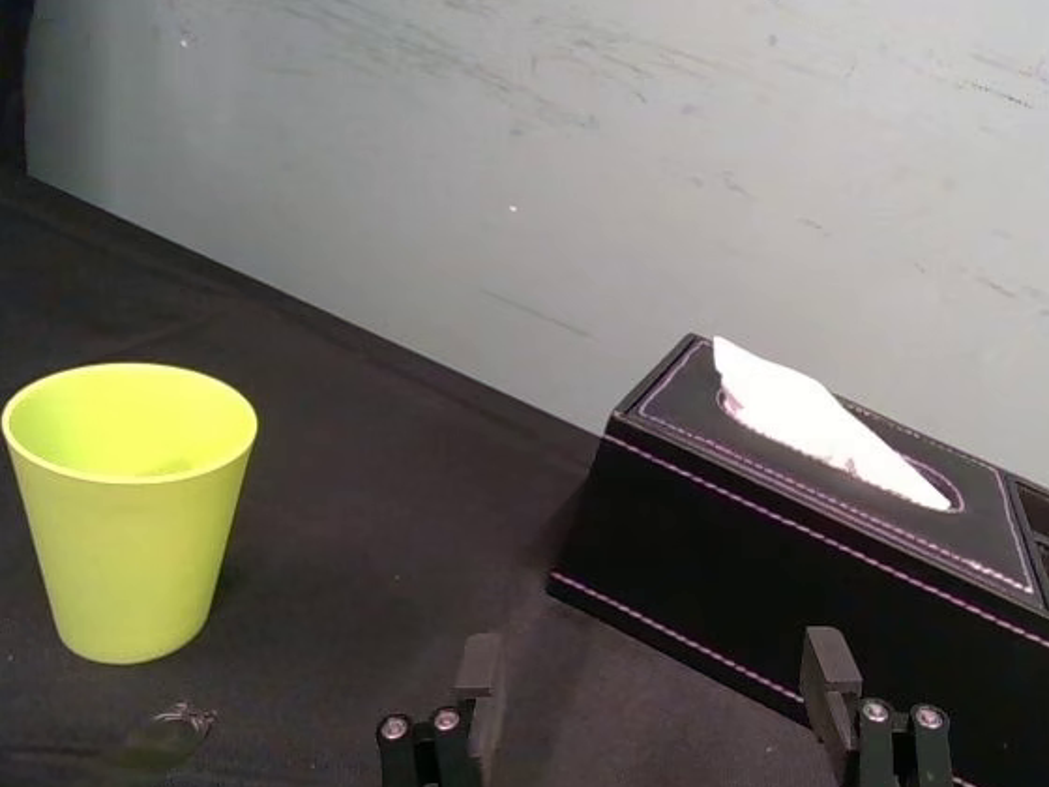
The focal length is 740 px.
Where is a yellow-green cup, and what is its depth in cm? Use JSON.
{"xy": [132, 510], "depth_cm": 19.8}
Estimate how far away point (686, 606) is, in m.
0.304
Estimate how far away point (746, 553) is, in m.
0.284
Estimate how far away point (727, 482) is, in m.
0.276
